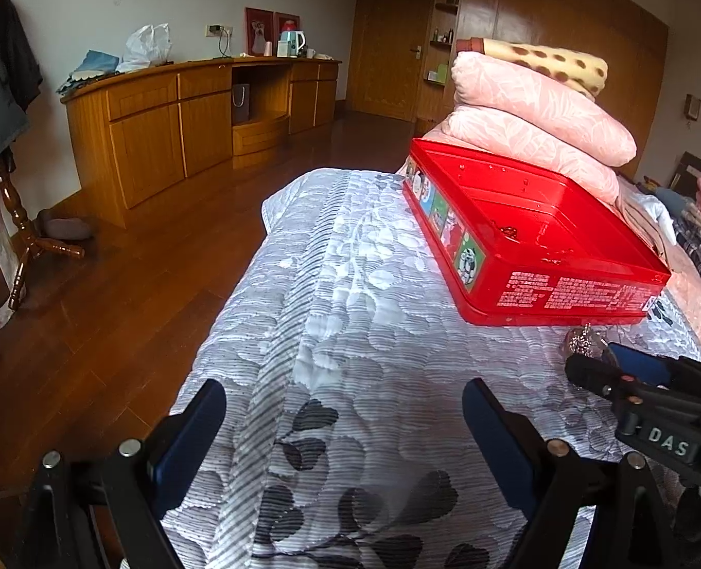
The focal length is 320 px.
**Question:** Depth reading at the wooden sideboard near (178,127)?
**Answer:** 47.6 in.

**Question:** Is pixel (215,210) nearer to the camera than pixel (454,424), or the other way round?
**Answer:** Pixel (454,424).

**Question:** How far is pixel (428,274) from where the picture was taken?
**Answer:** 9.6 in.

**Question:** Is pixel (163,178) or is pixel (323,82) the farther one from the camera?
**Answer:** Pixel (323,82).

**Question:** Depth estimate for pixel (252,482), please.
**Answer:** 4.4 in.

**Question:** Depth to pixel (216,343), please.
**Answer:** 6.9 in.

